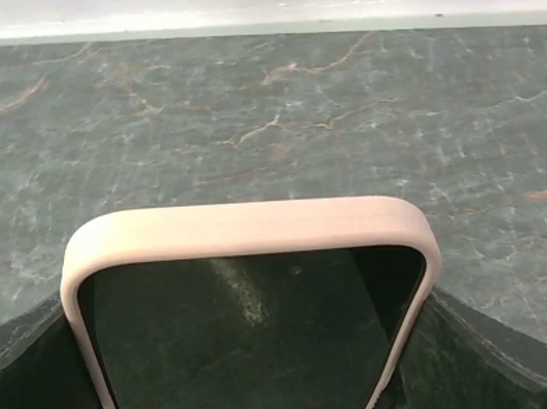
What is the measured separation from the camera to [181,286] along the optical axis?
0.104 metres

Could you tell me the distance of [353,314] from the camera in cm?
11.9

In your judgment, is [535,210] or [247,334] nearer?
[247,334]

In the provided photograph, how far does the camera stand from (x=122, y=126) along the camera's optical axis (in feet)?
1.623

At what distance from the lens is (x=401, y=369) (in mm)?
136

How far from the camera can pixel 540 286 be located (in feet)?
1.056

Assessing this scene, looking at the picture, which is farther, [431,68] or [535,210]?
[431,68]

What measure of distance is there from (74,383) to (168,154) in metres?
0.362

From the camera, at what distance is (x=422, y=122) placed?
41.0cm

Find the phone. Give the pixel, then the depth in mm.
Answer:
[249, 352], 124 mm

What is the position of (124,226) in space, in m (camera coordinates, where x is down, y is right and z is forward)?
(0.004, -0.028, 0.102)

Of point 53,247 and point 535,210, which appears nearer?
point 535,210

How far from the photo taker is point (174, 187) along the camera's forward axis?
17.23 inches

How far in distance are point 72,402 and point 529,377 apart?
8.6 centimetres

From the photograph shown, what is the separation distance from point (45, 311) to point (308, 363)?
0.202 feet

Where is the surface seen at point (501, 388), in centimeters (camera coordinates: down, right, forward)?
(2.8, 3.4, 8.1)

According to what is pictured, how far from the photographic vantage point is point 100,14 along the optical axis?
0.593m

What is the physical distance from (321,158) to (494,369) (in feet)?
1.106
